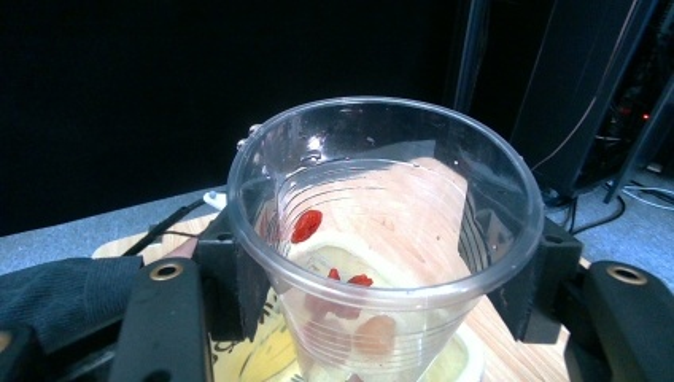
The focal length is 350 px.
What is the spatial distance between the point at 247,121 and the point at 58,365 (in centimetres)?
136.3

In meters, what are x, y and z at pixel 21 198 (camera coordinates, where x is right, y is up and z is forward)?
(-1.156, -0.023, 1.260)

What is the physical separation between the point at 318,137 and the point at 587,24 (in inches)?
52.48

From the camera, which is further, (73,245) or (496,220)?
(73,245)

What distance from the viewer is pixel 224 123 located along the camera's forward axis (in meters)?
1.330

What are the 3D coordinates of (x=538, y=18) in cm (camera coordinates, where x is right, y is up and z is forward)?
(65.3, 56.0, 110.4)

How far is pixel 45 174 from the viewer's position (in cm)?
123.6

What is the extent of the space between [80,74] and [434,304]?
1376 mm

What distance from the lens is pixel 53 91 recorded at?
1.094 meters

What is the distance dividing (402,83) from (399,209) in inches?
55.43

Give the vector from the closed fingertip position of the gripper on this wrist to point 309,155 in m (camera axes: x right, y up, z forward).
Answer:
(-0.019, 0.022, 0.013)

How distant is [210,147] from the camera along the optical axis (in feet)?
4.494

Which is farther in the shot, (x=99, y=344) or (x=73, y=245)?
(x=73, y=245)

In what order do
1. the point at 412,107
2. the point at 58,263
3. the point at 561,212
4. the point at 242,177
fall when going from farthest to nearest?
1. the point at 561,212
2. the point at 58,263
3. the point at 412,107
4. the point at 242,177

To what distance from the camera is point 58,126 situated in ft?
3.797

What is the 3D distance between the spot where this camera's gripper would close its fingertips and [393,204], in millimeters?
42

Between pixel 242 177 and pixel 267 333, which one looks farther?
pixel 267 333

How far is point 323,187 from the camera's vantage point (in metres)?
0.141

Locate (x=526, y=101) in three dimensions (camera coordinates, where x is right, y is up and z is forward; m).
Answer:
(0.692, 0.329, 1.241)

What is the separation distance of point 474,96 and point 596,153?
59.8 cm

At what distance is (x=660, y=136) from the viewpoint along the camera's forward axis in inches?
53.32

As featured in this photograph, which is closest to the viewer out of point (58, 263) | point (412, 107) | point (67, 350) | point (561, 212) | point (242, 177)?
point (67, 350)

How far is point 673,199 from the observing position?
61.33 inches

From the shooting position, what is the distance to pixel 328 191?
143 millimetres

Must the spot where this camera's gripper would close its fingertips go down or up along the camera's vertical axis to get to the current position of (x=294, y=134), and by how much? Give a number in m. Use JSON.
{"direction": "up", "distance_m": 0.027}

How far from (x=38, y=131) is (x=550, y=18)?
1.706 m

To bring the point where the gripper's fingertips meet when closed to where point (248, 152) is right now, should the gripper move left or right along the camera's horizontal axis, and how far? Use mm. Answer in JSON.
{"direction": "left", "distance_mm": 31}
